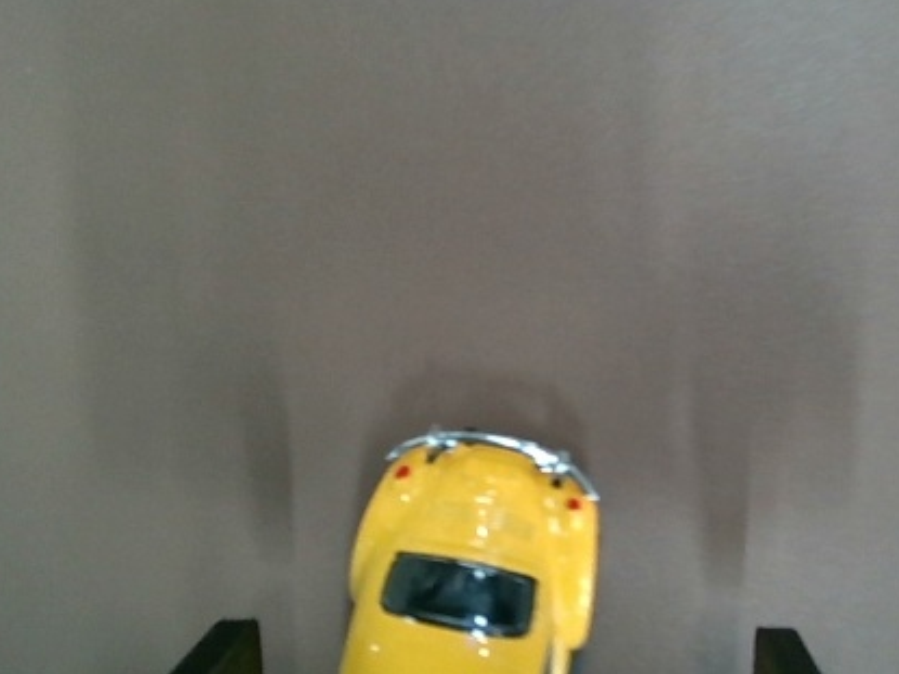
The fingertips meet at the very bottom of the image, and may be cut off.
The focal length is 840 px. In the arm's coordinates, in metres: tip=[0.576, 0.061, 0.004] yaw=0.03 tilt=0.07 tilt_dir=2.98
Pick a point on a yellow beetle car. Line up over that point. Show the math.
Yellow beetle car: at (475, 547)
Where the gripper would land: (515, 644)
Gap right in the picture ≈ -0.004 m
Gap up in the picture ≈ 0.027 m
Picture right, in the arm's axes = (cos(yaw), sin(yaw)) = (cos(0.03), sin(0.03)) = (1.000, 0.030)
Picture up, in the arm's axes = (-sin(yaw), cos(yaw)) = (-0.030, 1.000)
Move = gap right × picture right + gap up × picture up = -0.004 × (1.000, 0.030) + 0.027 × (-0.030, 1.000) = (-0.005, 0.027) m
Target = tip + move = (0.576, 0.061) + (-0.005, 0.027) = (0.571, 0.088) m
Distance to move = √((-0.005)² + 0.027²) = 0.027 m
Lined up before the move (within 0.02 m)? 0.027 ≥ 0.02, so no
